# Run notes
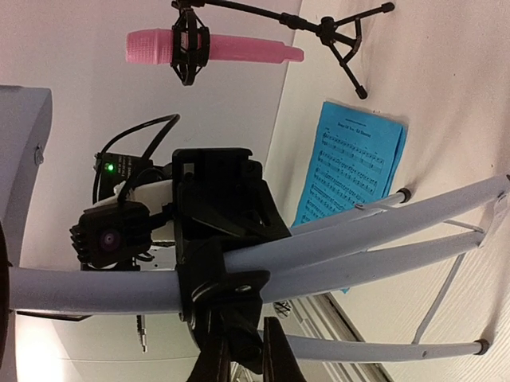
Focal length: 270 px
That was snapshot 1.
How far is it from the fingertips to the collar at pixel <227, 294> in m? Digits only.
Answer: 0.016
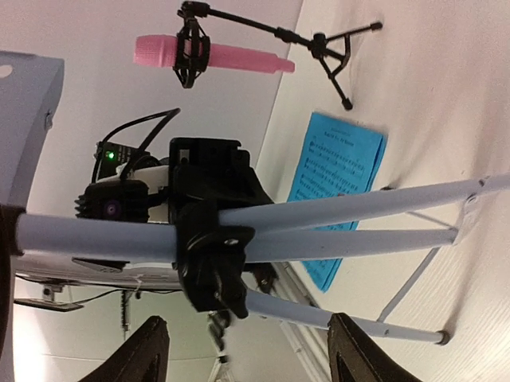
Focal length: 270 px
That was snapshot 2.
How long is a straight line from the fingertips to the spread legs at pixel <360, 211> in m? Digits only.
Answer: 0.090
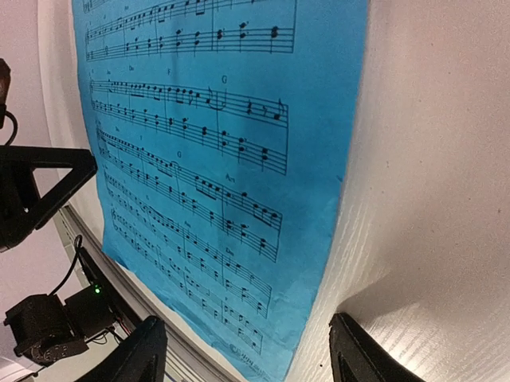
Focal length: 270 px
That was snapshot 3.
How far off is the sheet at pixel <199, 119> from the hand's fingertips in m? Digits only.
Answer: 0.084
